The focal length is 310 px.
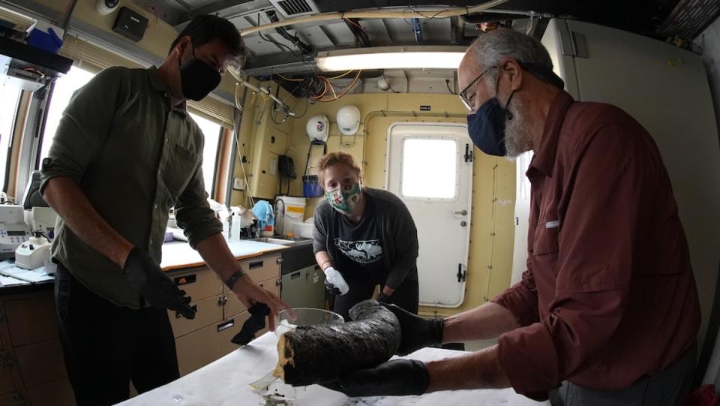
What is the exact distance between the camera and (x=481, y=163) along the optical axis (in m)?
3.78

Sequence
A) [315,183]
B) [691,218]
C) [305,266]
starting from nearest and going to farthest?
[691,218]
[305,266]
[315,183]

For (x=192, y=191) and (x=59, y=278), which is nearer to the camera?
(x=59, y=278)

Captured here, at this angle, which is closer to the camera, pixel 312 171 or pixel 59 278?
pixel 59 278

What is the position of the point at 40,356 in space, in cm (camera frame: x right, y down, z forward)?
(-130, 62, 127)

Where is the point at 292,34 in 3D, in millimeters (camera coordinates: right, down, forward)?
(-634, -1587, 2955)

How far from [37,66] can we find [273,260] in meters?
1.83

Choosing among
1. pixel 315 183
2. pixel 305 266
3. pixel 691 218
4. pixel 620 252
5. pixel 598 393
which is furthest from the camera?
pixel 315 183

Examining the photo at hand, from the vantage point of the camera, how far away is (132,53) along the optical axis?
7.66 feet

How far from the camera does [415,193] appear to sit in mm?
3916

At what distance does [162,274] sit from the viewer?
32.5 inches

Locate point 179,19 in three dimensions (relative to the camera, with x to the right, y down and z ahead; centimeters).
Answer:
(-153, -156, 265)

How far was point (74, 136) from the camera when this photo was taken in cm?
88

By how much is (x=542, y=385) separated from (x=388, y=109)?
371cm

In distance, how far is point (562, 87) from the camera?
0.80m

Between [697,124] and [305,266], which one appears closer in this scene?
[697,124]

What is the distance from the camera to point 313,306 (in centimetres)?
343

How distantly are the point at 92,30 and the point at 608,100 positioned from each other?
3058 millimetres

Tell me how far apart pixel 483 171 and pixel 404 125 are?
111 centimetres

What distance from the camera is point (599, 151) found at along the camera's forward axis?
1.85ft

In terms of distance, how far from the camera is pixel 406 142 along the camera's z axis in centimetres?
396

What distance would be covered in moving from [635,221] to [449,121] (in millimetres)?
3515

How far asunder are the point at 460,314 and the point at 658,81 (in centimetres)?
142
